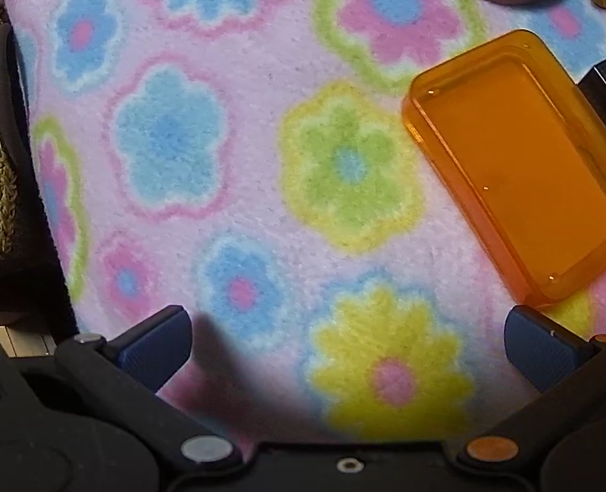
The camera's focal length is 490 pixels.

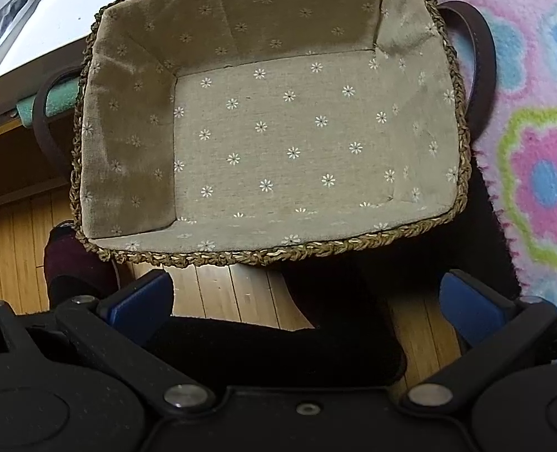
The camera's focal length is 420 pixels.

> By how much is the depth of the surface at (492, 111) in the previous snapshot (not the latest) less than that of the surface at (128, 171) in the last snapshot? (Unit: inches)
5 inches
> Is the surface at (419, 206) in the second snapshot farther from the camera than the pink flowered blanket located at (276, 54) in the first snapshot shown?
Yes
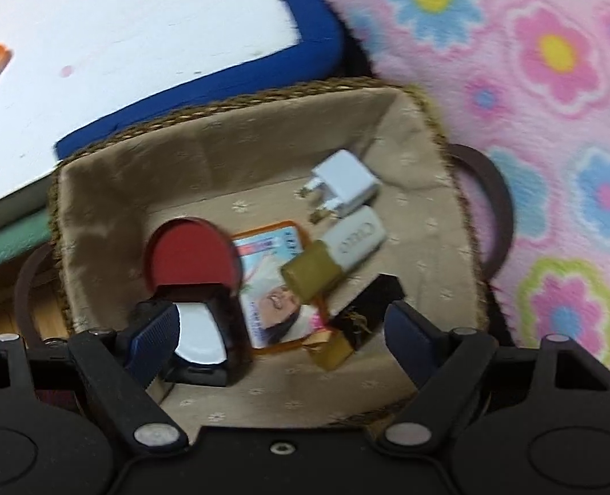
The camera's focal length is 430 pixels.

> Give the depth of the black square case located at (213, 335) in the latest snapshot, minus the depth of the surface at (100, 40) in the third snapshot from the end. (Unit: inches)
4 inches
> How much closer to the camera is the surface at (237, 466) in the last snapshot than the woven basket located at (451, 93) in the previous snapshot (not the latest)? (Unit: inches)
6 inches
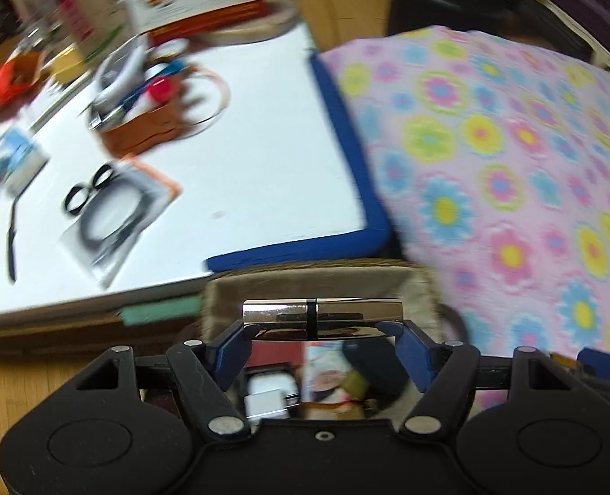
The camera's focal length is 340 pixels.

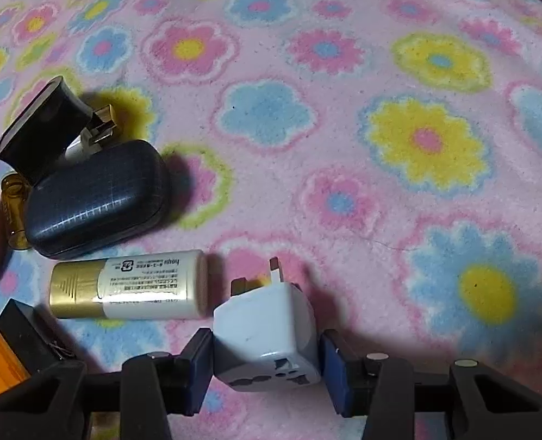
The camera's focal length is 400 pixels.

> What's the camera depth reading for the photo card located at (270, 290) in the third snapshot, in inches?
Approximately 11 inches
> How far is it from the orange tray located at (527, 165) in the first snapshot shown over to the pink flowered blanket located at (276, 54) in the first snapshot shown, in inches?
Approximately 4 inches
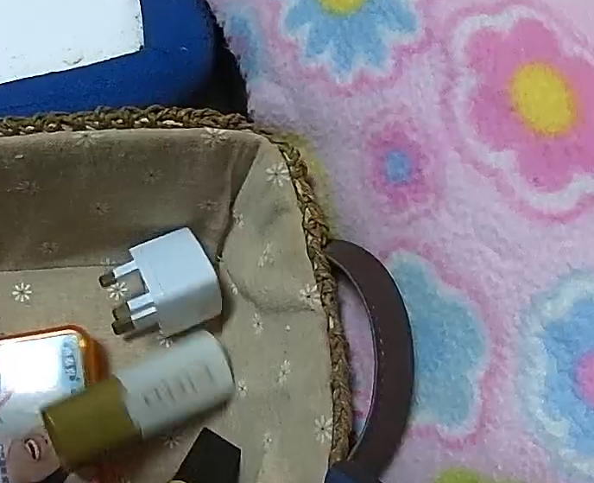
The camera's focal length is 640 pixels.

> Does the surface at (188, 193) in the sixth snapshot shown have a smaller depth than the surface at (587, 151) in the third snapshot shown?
No
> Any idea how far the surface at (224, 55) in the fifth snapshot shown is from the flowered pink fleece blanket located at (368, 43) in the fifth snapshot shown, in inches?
Approximately 4 inches
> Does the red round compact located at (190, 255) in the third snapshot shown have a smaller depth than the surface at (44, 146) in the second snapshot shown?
No
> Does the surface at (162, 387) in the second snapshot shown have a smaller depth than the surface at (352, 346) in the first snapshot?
Yes
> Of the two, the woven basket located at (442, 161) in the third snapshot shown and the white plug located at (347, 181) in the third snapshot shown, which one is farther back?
The white plug
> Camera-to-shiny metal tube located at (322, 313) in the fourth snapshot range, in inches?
Approximately 5 inches
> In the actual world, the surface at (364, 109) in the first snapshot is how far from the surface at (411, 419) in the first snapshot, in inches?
Approximately 4 inches
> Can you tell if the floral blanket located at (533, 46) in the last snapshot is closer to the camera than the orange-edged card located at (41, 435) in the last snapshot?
Yes
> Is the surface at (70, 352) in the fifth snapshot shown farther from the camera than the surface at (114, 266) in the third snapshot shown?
No
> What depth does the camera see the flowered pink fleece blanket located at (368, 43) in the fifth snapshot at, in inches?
Approximately 9 inches
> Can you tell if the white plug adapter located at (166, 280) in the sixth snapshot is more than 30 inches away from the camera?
No
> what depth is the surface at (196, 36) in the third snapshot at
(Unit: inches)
Approximately 11 inches
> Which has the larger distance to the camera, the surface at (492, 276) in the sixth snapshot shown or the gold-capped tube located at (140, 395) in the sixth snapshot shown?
The gold-capped tube located at (140, 395) in the sixth snapshot shown
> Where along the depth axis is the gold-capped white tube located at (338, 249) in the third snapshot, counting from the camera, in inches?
Approximately 11 inches
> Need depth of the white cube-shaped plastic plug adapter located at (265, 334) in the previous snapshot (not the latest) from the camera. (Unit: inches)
Approximately 5 inches
